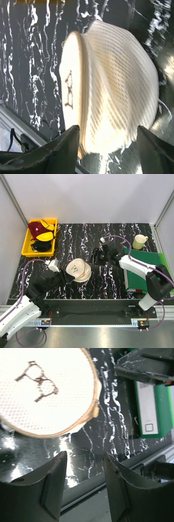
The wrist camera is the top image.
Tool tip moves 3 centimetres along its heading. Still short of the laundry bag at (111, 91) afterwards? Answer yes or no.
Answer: Yes.
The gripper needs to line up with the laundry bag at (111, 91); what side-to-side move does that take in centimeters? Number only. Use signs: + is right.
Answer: 0.5
